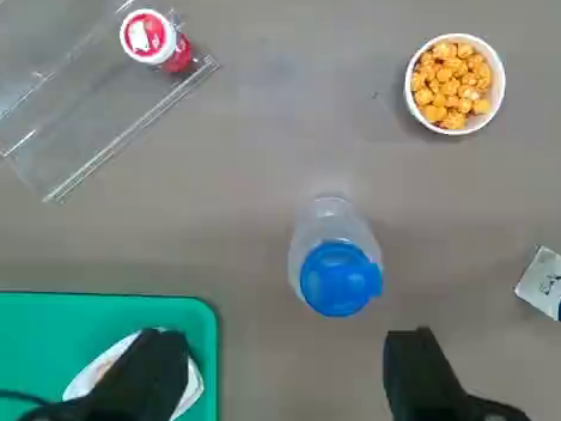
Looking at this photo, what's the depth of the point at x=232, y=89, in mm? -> 600 mm.
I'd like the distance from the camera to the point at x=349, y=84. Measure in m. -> 0.587 m.
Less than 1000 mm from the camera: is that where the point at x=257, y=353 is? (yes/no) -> Yes.
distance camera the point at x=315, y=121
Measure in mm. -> 598 mm.
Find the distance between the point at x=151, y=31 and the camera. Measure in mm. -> 488 mm.
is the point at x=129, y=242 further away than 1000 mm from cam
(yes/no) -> No.
